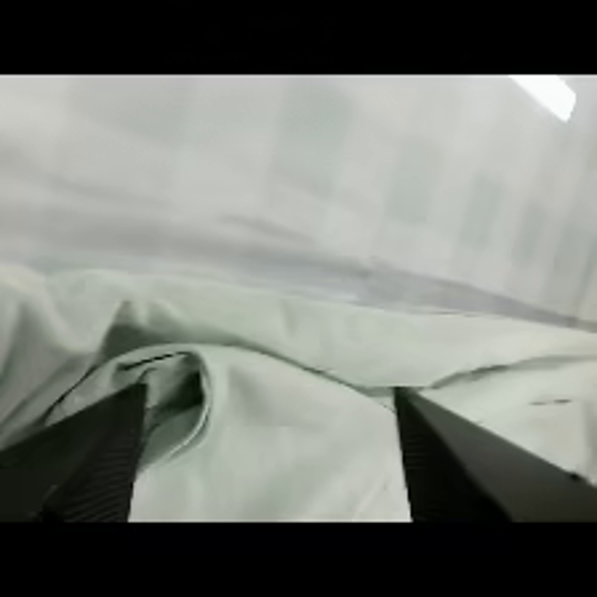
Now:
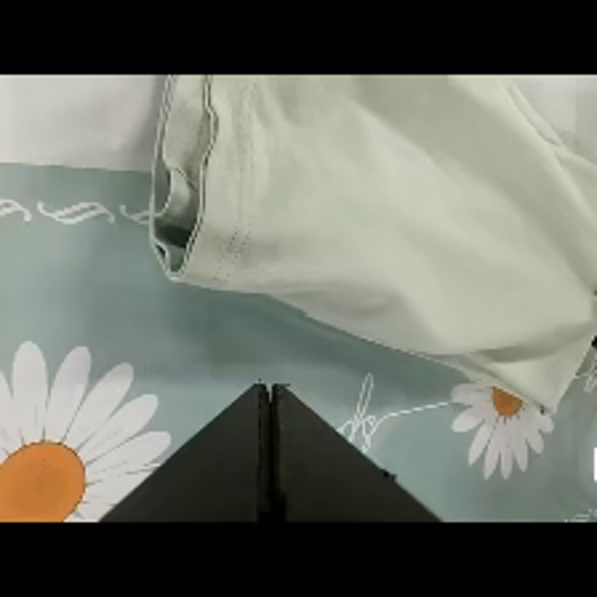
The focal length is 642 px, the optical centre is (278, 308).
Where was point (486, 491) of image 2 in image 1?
out of view
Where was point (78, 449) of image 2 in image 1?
out of view
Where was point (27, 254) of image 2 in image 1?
out of view
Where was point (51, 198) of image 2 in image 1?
out of view
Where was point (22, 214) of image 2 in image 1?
out of view
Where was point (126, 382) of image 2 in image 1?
out of view
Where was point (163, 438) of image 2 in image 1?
out of view
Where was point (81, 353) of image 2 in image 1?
out of view
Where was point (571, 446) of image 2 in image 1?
out of view
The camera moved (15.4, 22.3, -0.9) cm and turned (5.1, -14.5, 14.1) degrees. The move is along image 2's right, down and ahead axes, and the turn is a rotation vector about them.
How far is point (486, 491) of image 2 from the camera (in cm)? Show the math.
Same point in image 1: out of view, so can't triangulate
Estimated depth ≈ 42.7 cm
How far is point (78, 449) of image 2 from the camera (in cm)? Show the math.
Same point in image 1: out of view, so can't triangulate
Estimated depth ≈ 27.0 cm
